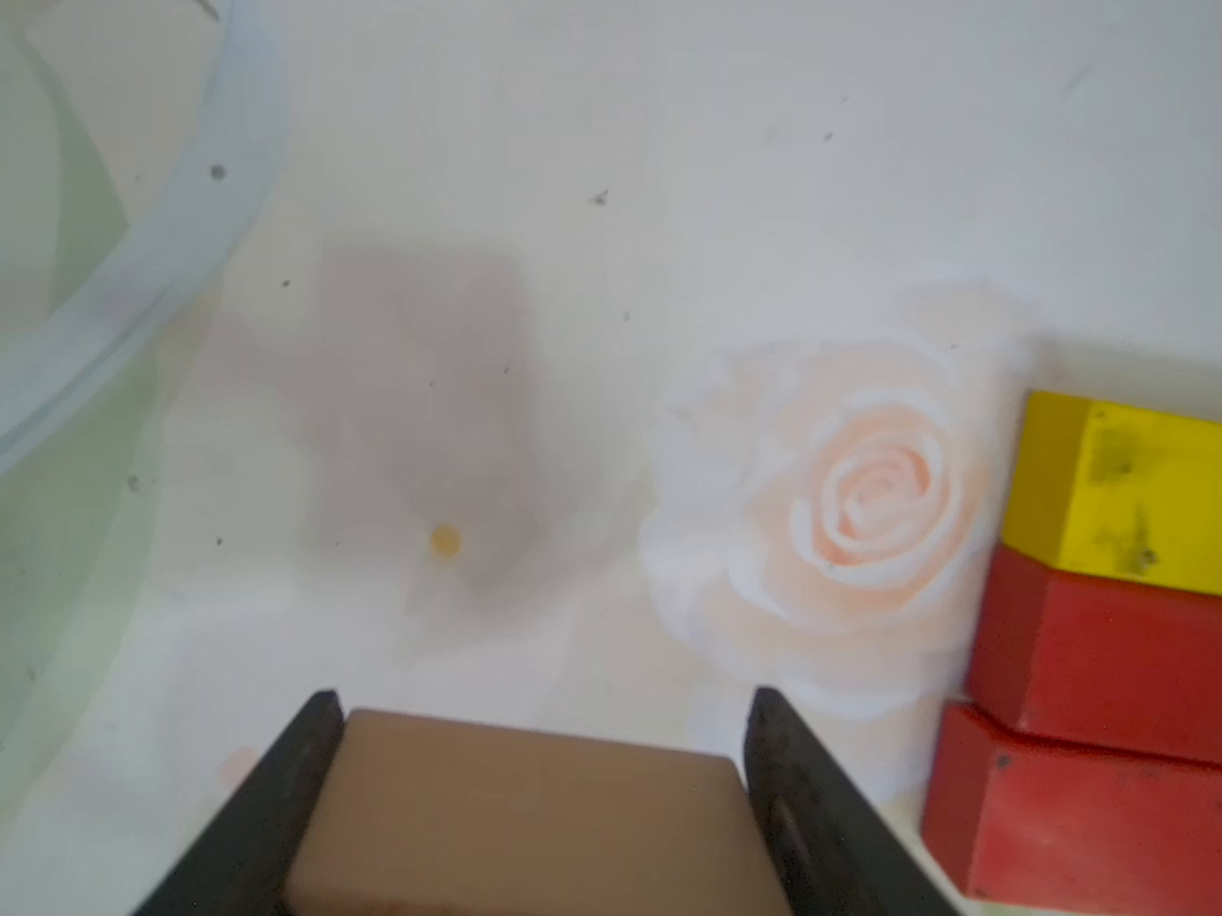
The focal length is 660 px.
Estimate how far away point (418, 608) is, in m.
0.132
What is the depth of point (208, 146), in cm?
12.5
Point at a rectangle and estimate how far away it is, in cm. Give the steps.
Location: (1103, 661)
Edges: (1138, 751), (1172, 591)
Size in the image = √((1172 − 1138)² + (751 − 591)²) = 164 px
Actual size ≈ 2.9 cm
Distance from the camera = focal length × actual size / size in the image = 660 × 2.9 / 164 = 11.7 cm
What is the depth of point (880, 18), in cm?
12.9
